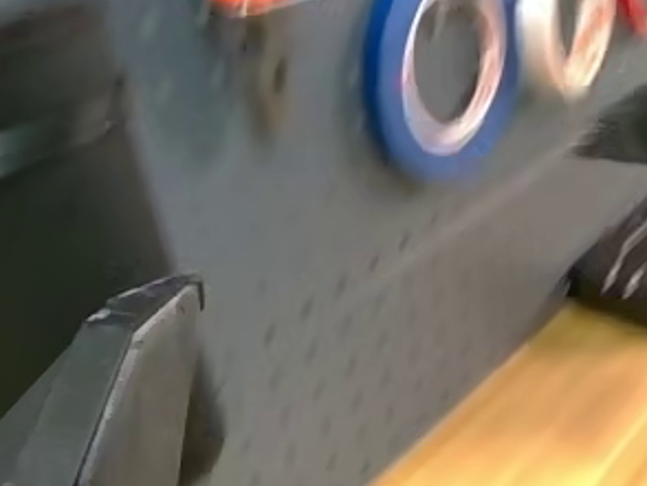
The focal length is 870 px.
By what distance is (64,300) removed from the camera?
191 millimetres

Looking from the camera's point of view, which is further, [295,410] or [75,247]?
[295,410]

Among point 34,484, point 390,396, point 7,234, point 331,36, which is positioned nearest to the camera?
point 34,484

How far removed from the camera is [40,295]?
0.188 m

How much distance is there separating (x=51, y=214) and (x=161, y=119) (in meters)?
0.146

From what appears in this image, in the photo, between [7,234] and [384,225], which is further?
[384,225]

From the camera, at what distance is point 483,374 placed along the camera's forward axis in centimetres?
54.1

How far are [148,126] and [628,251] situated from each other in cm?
39.6

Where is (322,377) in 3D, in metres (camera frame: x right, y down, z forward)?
(0.000, 0.066, 0.427)

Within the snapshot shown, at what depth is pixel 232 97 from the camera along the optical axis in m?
0.345

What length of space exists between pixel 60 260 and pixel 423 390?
0.338 m

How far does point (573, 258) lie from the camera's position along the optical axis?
59.2cm

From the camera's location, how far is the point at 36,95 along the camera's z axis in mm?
177

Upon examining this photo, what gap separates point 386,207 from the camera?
431 millimetres

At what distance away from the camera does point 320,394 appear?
0.429 m

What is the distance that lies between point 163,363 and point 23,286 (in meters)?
0.085

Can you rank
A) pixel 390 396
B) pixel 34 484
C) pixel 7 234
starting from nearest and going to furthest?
pixel 34 484 → pixel 7 234 → pixel 390 396

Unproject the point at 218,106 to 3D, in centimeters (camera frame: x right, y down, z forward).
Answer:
(-4.0, -5.2, 34.1)

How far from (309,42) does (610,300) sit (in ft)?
1.010

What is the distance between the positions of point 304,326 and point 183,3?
0.159 metres

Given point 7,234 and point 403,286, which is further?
point 403,286

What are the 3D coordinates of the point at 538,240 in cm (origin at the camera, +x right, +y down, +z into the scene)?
(13.8, -0.1, 55.3)

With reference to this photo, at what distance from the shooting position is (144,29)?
310 mm
